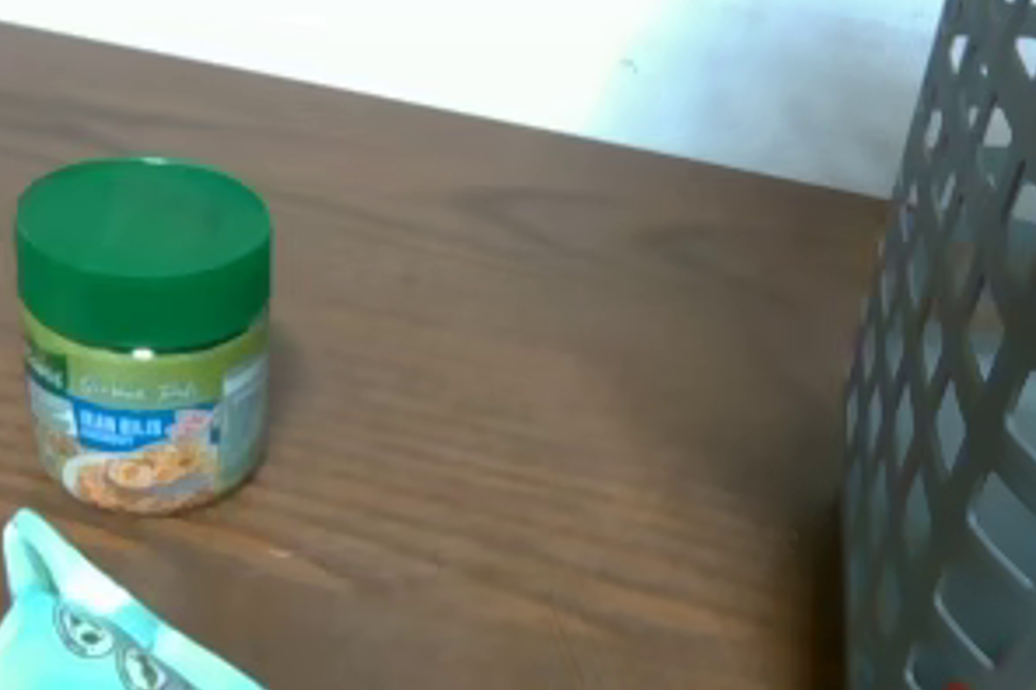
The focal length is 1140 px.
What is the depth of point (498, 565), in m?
0.346
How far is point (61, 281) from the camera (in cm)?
28.3
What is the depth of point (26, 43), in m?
0.570
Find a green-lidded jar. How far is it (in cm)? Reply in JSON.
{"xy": [141, 232], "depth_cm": 29.6}
